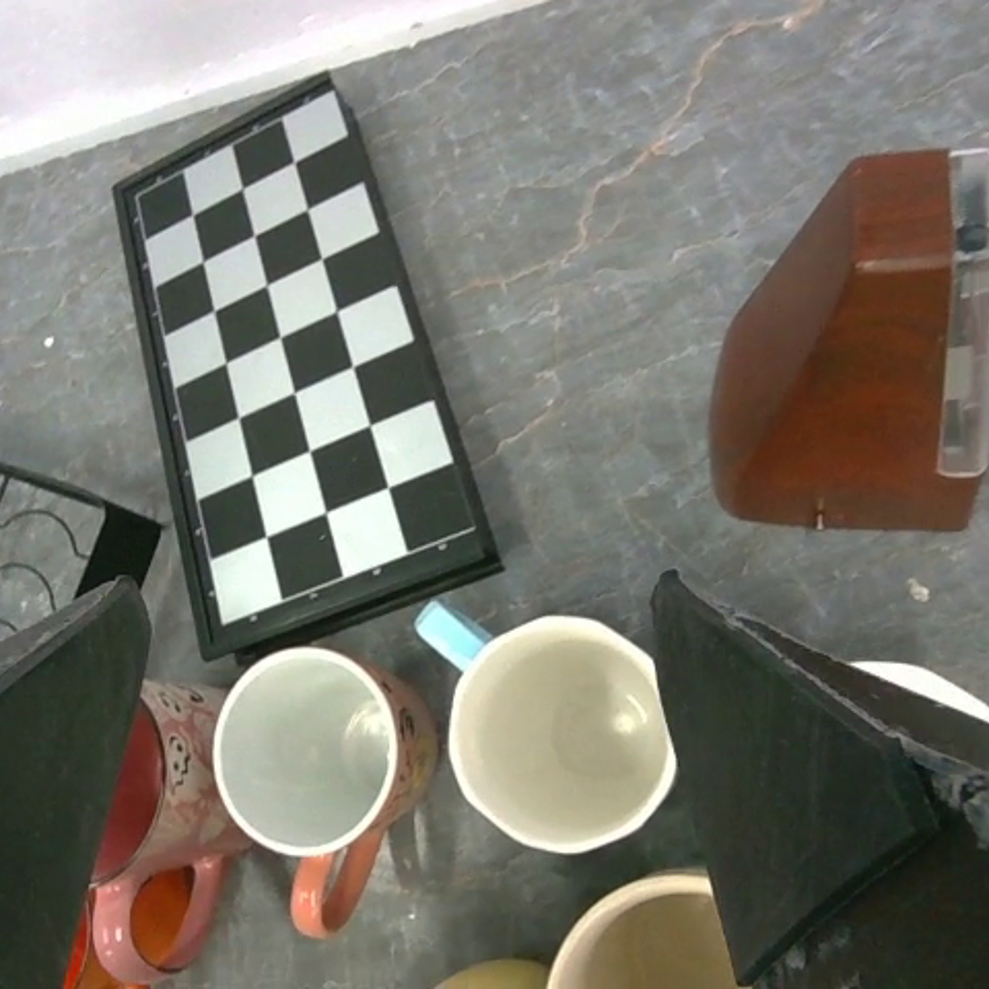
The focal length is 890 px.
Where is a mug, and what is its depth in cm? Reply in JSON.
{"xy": [559, 740], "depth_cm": 35.4}
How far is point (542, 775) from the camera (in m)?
0.339
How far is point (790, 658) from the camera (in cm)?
10.2
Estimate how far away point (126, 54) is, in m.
0.598
